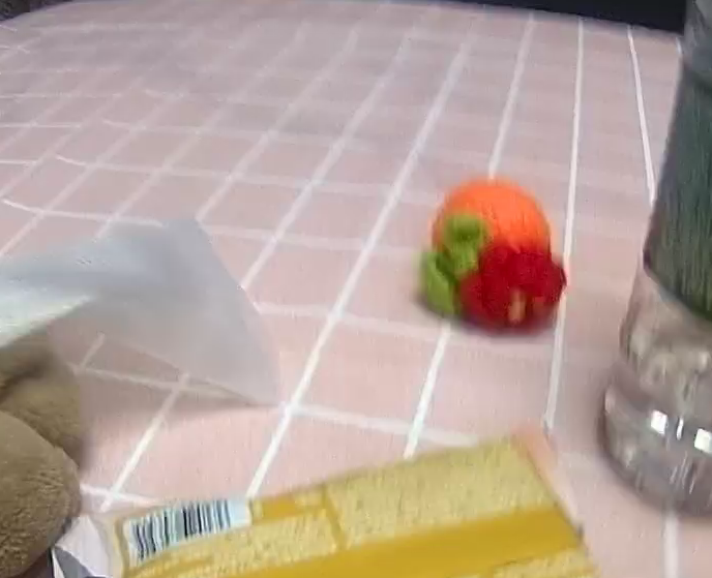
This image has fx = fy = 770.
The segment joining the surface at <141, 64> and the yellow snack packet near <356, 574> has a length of 17.2 in.
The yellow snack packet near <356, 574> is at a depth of 6.0 in.
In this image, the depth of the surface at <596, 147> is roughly 15.1 in.
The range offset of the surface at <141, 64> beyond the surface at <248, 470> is 11.5 in.
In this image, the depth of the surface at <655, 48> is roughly 21.0 in.
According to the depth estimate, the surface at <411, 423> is 8.9 in from the camera.
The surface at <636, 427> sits 7.7 in from the camera.
